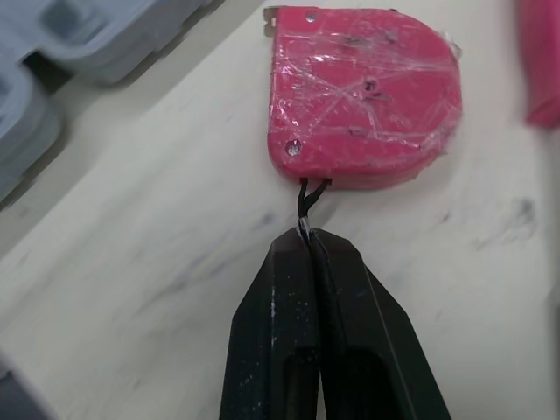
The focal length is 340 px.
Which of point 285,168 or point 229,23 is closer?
point 285,168

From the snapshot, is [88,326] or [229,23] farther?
[229,23]

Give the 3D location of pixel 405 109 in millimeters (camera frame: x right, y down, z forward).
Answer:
(35, -30, 97)

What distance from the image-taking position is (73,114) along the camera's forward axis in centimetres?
11.8

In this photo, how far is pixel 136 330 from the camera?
0.328ft

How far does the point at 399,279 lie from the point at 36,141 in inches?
4.67

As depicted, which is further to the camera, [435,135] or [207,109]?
[207,109]

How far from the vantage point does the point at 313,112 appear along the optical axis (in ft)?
0.321

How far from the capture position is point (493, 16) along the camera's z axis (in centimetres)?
11.9

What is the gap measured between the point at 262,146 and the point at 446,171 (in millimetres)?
59

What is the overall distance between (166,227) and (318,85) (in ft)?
0.208

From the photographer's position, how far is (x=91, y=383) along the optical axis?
9.7 centimetres

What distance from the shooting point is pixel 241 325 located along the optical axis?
0.212 ft

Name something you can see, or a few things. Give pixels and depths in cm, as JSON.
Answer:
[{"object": "pink tape measure", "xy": [363, 97], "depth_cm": 9.8}]

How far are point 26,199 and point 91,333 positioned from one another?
0.050 m

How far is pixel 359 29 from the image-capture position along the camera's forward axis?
105 millimetres

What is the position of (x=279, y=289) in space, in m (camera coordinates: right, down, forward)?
(0.000, 0.015, 0.067)

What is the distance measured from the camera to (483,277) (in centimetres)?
9.7
